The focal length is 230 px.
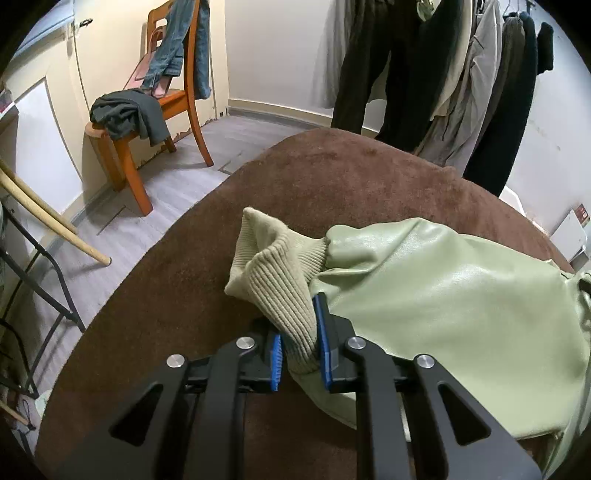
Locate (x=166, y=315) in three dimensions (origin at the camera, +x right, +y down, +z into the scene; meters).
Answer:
(-0.092, 0.051, 0.135)

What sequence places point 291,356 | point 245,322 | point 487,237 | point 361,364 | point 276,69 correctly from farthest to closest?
point 276,69 > point 487,237 > point 245,322 > point 291,356 > point 361,364

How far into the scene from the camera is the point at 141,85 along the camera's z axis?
1.745ft

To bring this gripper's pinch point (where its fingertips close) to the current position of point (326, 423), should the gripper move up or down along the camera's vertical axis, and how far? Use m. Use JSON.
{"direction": "down", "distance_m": 0.072}

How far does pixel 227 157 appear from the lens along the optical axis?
3.278 feet

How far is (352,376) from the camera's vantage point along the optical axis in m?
0.064

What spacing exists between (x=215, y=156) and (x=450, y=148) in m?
0.996

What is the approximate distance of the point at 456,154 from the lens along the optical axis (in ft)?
1.656

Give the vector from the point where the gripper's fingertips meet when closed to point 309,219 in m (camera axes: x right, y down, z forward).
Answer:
(0.010, -0.055, 0.056)

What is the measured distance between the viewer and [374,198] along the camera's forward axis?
205mm

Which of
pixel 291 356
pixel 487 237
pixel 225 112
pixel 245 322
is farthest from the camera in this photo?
pixel 225 112

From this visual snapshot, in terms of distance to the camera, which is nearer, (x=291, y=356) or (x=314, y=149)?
(x=291, y=356)

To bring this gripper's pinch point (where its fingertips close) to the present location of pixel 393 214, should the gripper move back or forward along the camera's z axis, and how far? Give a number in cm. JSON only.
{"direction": "forward", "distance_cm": 6.3}

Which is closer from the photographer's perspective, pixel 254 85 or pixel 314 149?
pixel 314 149

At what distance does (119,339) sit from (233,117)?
153.0 centimetres

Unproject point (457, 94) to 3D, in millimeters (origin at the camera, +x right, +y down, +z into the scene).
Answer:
(434, -406, 397)

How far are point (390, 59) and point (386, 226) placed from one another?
76.7 centimetres

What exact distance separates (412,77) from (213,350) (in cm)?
70.4

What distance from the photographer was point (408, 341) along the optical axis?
10.5cm

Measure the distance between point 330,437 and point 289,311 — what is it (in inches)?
3.63

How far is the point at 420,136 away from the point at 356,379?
680 mm

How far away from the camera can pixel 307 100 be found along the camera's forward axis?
109.2 centimetres

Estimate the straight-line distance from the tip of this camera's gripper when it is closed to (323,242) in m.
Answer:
0.040

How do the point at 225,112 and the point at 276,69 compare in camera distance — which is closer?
the point at 276,69

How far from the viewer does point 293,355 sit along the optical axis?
0.090 m

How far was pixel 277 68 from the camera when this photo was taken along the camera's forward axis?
1006 millimetres

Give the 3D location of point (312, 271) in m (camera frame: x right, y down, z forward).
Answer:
(0.009, 0.016, 0.126)
